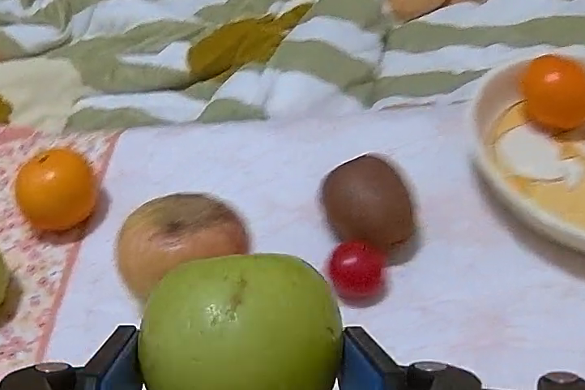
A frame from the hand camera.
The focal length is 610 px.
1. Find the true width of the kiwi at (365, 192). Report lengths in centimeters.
~4.9 cm
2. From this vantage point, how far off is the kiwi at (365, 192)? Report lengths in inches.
~13.3 in
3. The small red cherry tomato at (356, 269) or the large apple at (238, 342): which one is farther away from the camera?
The small red cherry tomato
